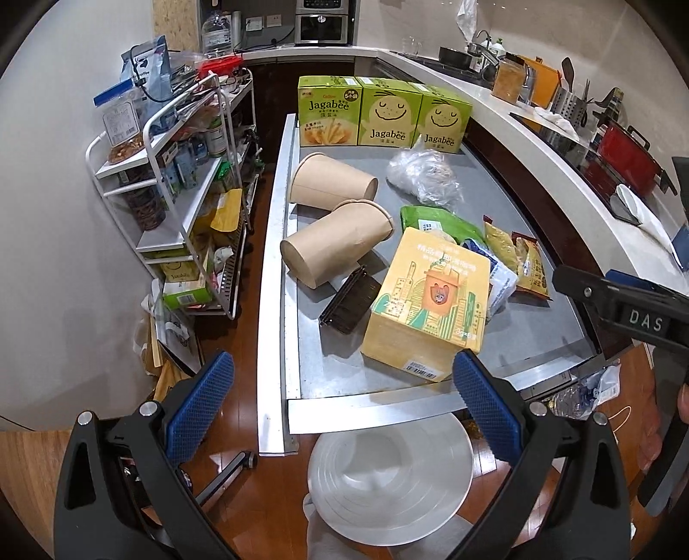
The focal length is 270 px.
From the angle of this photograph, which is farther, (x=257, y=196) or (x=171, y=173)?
(x=257, y=196)

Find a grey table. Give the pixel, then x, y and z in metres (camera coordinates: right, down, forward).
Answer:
[529, 332], at (0.206, 0.056, 0.233)

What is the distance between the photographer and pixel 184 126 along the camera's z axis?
1.883 feet

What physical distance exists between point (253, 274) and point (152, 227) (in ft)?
1.875

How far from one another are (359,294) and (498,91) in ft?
2.288

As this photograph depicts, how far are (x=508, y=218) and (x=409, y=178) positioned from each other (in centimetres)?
17.5

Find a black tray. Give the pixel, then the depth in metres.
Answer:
(351, 300), 0.188 metres

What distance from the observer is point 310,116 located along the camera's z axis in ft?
1.223

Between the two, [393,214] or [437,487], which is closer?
[393,214]

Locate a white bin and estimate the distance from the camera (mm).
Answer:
(390, 474), 510 mm

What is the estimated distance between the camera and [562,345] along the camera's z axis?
0.732 ft

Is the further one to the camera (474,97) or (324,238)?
(474,97)

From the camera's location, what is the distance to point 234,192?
87.8 cm

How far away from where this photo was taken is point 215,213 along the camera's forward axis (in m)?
0.847

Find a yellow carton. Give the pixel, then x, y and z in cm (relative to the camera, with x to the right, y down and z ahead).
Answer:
[426,306], at (5.4, 1.6, 16.2)

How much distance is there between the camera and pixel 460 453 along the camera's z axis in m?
0.364

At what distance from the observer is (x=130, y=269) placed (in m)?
0.543

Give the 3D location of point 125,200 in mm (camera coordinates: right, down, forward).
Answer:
(-570, -212, 498)

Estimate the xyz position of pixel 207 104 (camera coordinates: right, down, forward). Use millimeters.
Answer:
(-466, -612, 677)

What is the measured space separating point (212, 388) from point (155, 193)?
71.7 centimetres

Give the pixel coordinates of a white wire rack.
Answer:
[181, 194]

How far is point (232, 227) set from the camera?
84.4 cm
